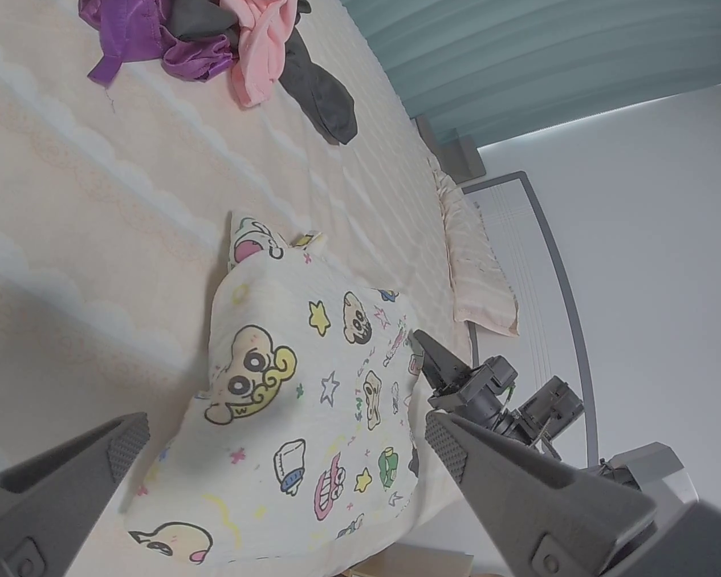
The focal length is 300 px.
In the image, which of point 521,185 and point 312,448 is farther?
point 521,185

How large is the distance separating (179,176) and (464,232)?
1103 mm

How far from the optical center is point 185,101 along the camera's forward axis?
0.163 meters

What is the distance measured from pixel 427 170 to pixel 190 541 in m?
1.250

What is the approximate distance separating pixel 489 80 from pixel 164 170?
1789 millimetres

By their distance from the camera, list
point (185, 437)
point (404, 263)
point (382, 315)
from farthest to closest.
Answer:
point (404, 263) > point (382, 315) > point (185, 437)

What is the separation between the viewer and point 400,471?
27.6 cm

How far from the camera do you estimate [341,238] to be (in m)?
0.331

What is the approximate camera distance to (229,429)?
107 mm

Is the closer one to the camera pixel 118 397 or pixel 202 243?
pixel 118 397

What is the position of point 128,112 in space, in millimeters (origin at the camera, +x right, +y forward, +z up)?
(-131, 121, 107)

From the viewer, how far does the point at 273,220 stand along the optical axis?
0.229m

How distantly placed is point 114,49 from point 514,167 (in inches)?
72.80

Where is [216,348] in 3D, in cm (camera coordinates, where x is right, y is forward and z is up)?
(-6.8, 12.9, -3.0)

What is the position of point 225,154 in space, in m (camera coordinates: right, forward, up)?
(-0.097, 0.193, 0.102)

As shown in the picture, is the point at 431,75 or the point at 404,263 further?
the point at 431,75

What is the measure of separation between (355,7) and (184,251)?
4.891 feet

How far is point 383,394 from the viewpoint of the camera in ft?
0.898

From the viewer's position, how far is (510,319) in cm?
115.1

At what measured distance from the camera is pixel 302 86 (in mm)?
307

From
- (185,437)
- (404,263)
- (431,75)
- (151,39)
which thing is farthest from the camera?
(431,75)

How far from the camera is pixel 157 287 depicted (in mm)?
129

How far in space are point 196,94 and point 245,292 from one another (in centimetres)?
16.7
